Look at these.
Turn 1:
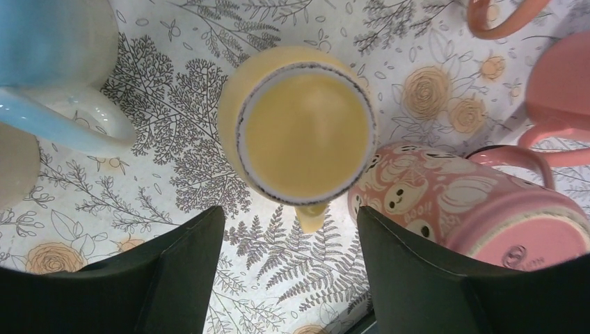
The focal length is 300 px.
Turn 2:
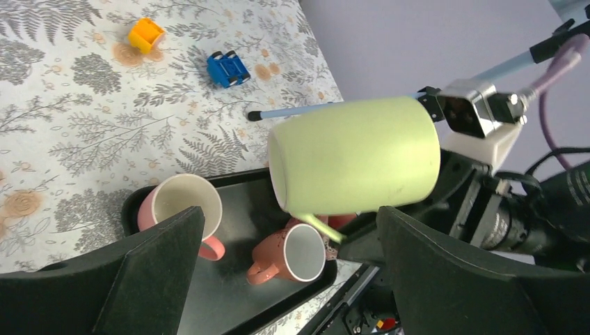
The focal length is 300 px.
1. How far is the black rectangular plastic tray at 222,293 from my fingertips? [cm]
35.2 cm
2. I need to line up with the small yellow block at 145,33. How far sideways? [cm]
21.9 cm to the left
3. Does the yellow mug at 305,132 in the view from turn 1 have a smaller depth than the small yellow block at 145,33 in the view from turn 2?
yes
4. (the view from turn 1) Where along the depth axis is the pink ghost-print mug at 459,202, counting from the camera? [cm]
13.5 cm
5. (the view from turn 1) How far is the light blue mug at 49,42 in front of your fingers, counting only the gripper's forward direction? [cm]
4.0 cm
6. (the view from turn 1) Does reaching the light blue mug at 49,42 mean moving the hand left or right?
left
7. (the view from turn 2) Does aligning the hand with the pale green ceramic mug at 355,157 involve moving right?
yes
